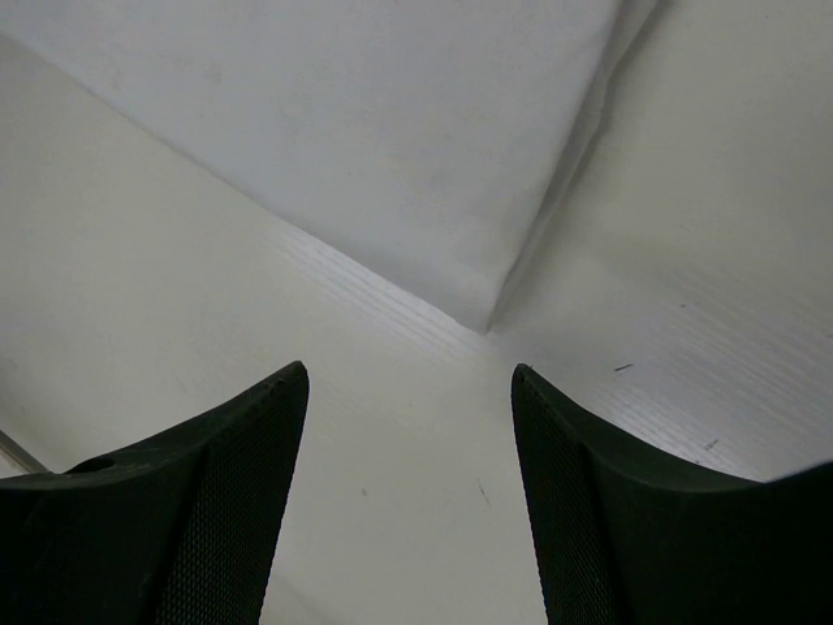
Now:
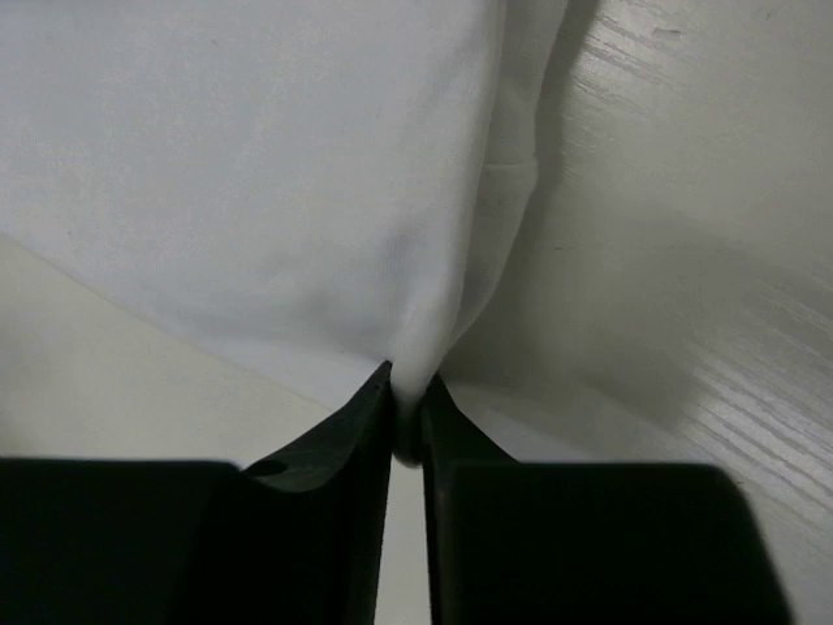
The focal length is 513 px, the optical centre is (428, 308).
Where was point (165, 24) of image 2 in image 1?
[311, 20]
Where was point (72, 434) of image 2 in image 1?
[114, 379]
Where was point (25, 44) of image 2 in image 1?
[189, 30]
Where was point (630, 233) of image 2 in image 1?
[621, 145]
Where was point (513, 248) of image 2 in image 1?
[550, 159]
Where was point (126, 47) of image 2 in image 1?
[274, 34]
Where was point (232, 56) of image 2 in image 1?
[361, 42]
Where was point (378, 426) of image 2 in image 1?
on the gripper
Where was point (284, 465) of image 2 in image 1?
on the gripper
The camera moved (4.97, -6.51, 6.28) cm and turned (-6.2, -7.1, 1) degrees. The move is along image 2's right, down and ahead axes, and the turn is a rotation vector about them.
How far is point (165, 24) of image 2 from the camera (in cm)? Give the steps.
Match in image 1: (311, 20)
Lens distortion: small
Without the rotation = (311, 20) rotated by (6.2, 7.1, -1) degrees = (365, -49)
Shift in x = 365 - 165 = 200 px
Pixels from centre = 365 - 428 = -63 px
Depth = (focal length × move right - pixels from centre × move ahead) / shift = (513 × 4.97 - (-63) × 6.28) / 200 = (2549.61 - (-395.64)) / 200 = 2945.25 / 200 = 14.7 cm
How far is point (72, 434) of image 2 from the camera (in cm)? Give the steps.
Match in image 1: (114, 379)
Lens distortion: small
Without the rotation = (114, 379) rotated by (6.2, 7.1, -1) degrees = (199, 325)
Shift in x = 199 - 72 = 127 px
Pixels from centre = 199 - 428 = -229 px
Depth = (focal length × move right - pixels from centre × move ahead) / shift = (513 × 4.97 - (-229) × 6.28) / 127 = (2549.61 - (-1438.12)) / 127 = 3987.73 / 127 = 31.4 cm
